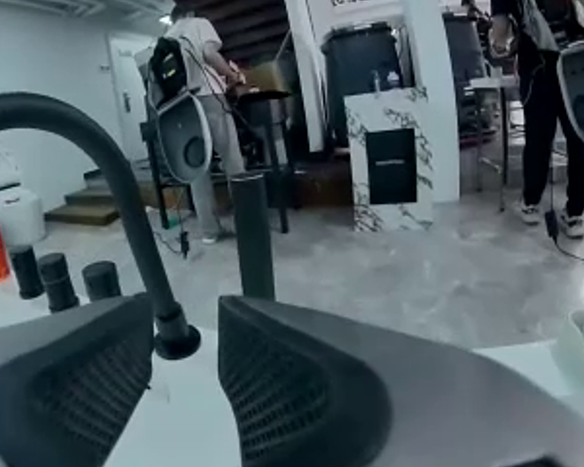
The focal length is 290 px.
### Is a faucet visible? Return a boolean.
true

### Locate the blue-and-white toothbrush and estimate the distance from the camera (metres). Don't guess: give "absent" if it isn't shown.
absent

